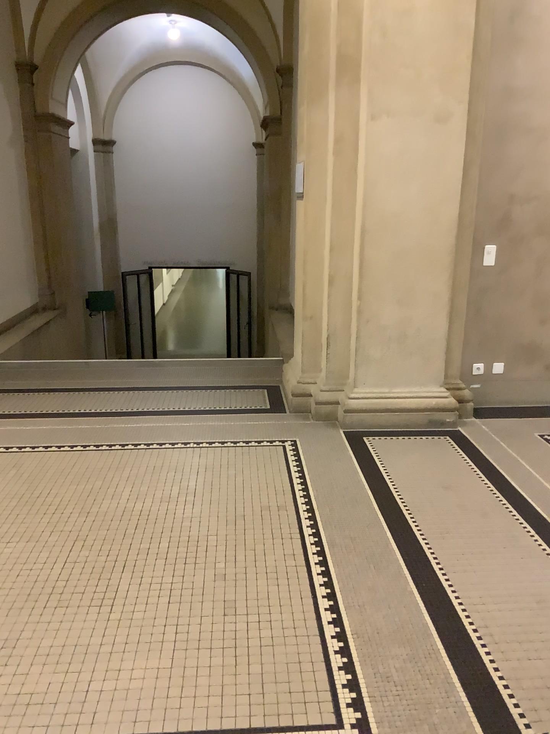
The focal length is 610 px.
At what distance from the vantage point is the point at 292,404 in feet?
15.6

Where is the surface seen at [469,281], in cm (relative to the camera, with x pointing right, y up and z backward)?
(142, 56, -442)

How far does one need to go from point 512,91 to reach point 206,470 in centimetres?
327

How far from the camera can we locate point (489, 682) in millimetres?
2041

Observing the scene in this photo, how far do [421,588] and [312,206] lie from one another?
9.19ft

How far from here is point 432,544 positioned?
2844mm

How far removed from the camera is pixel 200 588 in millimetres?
2529

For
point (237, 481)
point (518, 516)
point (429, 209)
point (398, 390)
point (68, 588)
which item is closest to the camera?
point (68, 588)

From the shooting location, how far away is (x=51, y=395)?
485 centimetres

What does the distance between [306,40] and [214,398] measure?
2705mm

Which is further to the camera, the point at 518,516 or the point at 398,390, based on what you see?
the point at 398,390

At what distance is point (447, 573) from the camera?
263 centimetres

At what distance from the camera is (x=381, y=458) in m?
3.79

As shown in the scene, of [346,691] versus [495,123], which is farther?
[495,123]

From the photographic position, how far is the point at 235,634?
2264mm

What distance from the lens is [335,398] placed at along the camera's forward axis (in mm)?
4398

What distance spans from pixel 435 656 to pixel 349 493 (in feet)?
4.10

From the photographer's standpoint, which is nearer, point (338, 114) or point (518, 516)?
point (518, 516)

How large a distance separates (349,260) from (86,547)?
249 cm

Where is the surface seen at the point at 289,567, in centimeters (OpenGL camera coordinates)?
(7, -91, -267)

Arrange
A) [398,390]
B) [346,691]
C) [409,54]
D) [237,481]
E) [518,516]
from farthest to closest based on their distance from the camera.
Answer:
[398,390], [409,54], [237,481], [518,516], [346,691]

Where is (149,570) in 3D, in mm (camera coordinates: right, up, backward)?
(-541, -916, -2639)

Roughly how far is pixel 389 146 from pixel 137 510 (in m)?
2.68
